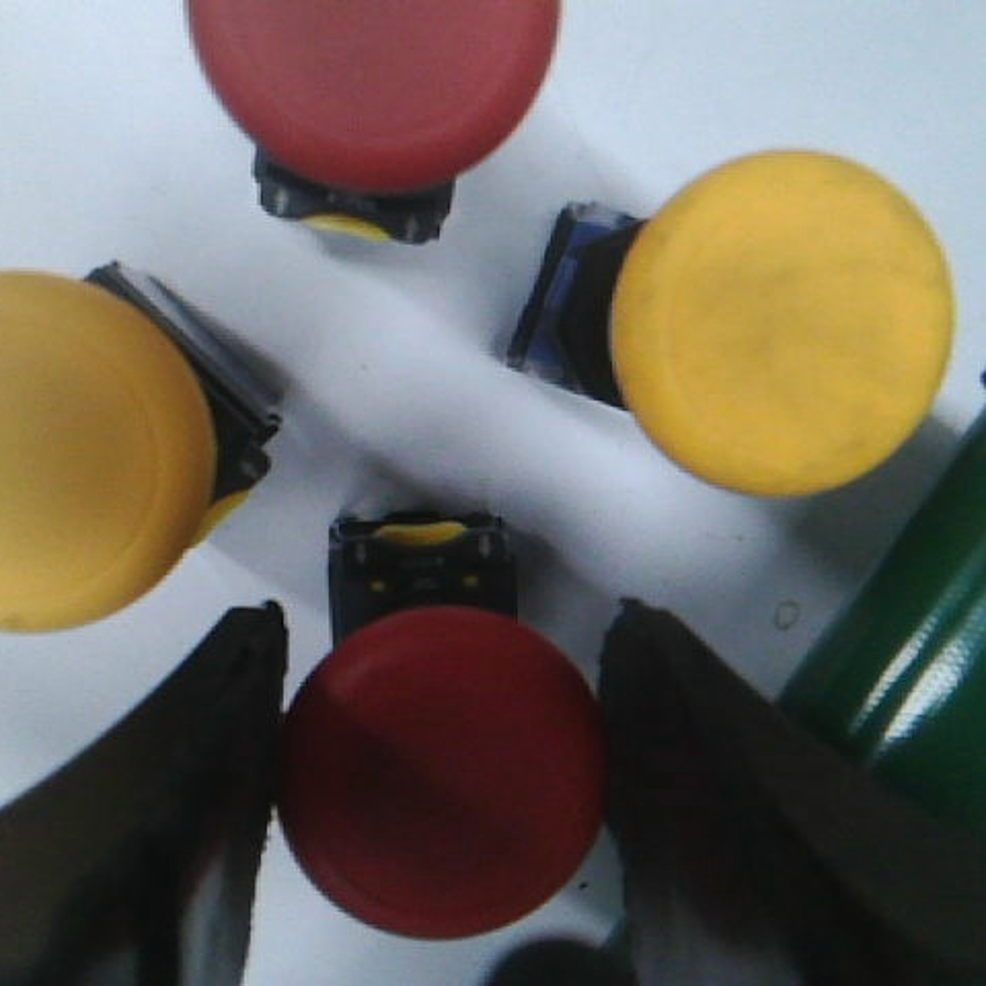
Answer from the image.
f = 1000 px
Shove the yellow button at (781, 319) away from the red button at (442, 750): does it go right or left in this picture? Right
Suppose the image is a map with north at the bottom. Is the yellow button at (781, 319) north of the red button at (442, 750)? No
